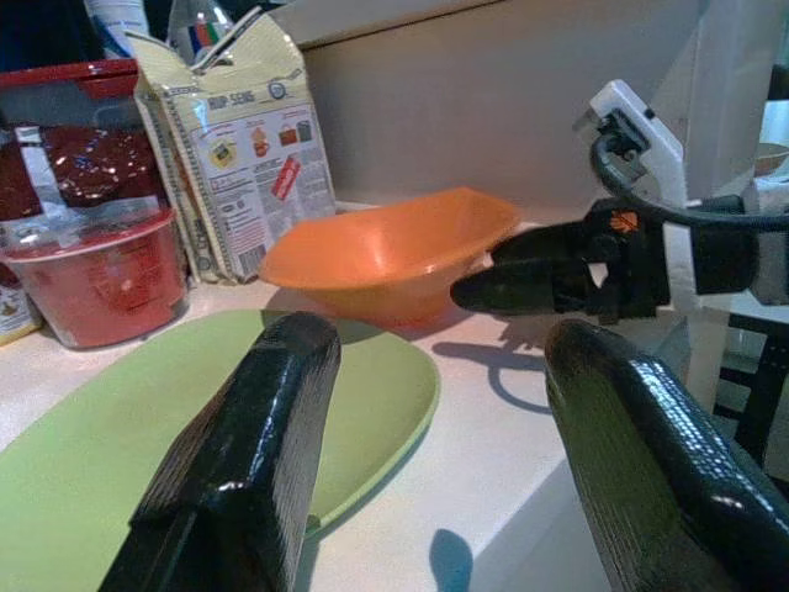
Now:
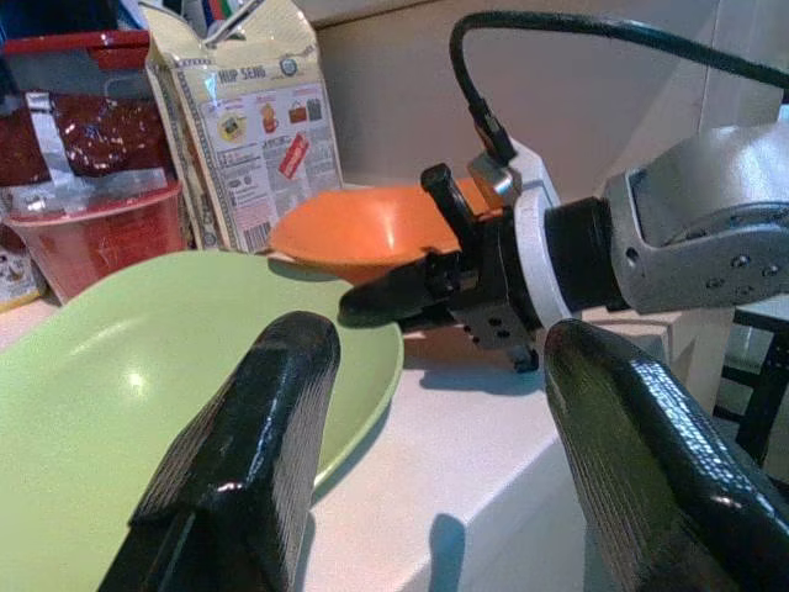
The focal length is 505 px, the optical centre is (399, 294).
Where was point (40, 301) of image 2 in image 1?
[36, 334]
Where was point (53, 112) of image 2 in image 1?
[44, 145]
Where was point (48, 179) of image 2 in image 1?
[41, 212]
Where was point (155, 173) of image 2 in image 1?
[148, 201]
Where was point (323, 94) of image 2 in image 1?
[312, 115]
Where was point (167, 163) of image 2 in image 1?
[159, 190]
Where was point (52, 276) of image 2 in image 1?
[48, 310]
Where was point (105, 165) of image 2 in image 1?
[97, 195]
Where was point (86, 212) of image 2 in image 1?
[81, 246]
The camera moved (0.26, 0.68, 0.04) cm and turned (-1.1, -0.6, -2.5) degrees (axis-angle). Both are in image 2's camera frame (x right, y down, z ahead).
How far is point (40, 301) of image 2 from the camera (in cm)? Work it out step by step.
Same point in image 1: (36, 334)
Lens distortion: small
Without the rotation = (36, 334) rotated by (1.1, 0.6, 2.5) degrees = (43, 308)
Disparity in y = 308 - 301 = 7 px, too small to triangulate
Depth: about 43.4 cm
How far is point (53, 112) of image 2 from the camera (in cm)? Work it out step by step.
Same point in image 1: (44, 145)
Lens distortion: small
Without the rotation = (44, 145) rotated by (1.1, 0.6, 2.5) degrees = (57, 120)
Disparity in y = 120 - 112 = 8 px, too small to triangulate
Depth: about 41.9 cm
